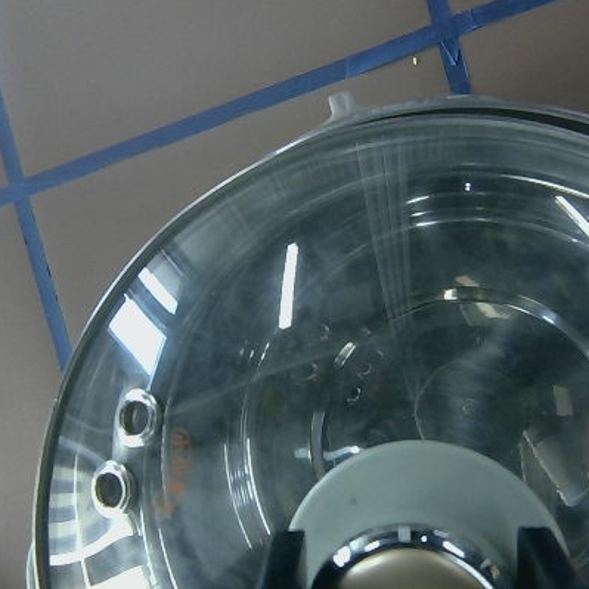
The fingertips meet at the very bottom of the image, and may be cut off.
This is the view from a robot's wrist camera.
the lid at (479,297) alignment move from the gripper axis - 3.6 cm right and 5.5 cm up.
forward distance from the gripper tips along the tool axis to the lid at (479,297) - 12.0 cm.
